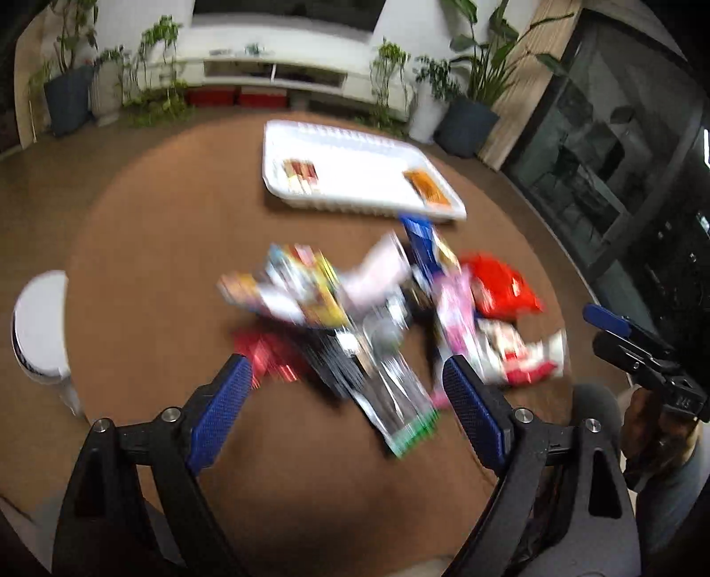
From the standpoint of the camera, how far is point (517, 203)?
1929 mm

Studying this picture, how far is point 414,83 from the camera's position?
5.398 ft

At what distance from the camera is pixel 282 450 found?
18.2 centimetres

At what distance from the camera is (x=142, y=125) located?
1.198m

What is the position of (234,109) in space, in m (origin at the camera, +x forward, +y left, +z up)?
(1.538, 0.793, 1.249)

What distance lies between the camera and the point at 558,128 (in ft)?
5.467

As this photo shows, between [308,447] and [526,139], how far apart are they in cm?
291.6

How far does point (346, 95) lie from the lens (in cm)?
158.5

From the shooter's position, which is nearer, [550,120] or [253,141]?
[253,141]

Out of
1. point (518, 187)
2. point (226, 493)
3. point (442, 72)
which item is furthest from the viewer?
point (518, 187)

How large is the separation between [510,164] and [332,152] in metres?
2.612

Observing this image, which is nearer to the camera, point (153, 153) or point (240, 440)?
point (240, 440)

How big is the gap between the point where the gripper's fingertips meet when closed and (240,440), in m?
0.128

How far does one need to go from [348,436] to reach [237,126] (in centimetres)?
51.5

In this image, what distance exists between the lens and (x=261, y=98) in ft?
5.105

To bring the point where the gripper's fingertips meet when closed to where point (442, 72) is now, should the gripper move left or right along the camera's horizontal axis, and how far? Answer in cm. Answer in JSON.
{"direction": "right", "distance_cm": 71.7}

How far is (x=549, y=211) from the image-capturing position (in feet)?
6.495

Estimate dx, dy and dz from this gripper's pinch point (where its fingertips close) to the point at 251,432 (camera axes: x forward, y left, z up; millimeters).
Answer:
(53, 74, -81)

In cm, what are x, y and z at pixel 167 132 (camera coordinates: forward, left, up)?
(120.6, 108.6, 92.3)

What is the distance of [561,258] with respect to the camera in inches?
65.52

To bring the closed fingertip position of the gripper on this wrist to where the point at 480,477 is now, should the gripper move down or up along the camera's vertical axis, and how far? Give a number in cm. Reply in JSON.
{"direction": "down", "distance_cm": 16.6}

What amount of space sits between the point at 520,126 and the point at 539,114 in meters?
0.311

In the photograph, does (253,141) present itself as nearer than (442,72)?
Yes

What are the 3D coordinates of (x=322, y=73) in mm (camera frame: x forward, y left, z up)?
(1556, 177, 1544)

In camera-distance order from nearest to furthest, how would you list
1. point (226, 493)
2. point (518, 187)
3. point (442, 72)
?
point (226, 493) < point (442, 72) < point (518, 187)

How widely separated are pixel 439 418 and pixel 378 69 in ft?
6.588

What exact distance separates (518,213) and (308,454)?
7.342ft
